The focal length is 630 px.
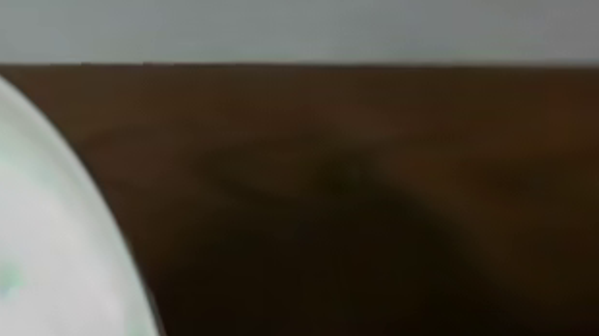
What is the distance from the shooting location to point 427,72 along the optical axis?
0.489 meters

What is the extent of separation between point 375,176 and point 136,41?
22.8 centimetres

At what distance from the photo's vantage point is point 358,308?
37.7 cm

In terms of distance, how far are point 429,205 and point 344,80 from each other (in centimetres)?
12.7

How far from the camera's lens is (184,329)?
378 mm

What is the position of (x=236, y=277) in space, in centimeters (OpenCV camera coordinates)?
(-4.0, 7.0, 39.7)

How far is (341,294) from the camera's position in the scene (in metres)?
0.383

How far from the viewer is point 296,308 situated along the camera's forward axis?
0.380 metres

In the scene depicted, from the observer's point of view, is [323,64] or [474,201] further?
[323,64]

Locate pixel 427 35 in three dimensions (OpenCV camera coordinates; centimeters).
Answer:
(8.5, -9.0, 47.3)

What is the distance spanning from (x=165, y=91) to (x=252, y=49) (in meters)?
0.077

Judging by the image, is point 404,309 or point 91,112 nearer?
point 404,309

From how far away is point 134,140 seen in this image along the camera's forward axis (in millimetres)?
481

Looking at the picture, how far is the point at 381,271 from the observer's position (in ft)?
1.283

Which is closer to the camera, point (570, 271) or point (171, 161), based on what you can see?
point (570, 271)

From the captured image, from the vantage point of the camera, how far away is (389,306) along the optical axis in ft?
1.234

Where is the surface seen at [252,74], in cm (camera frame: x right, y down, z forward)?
(-4.0, -7.4, 50.9)

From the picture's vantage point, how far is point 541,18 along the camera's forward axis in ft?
1.481

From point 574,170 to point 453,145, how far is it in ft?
0.233

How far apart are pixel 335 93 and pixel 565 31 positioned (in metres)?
0.149

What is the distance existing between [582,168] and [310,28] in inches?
7.92
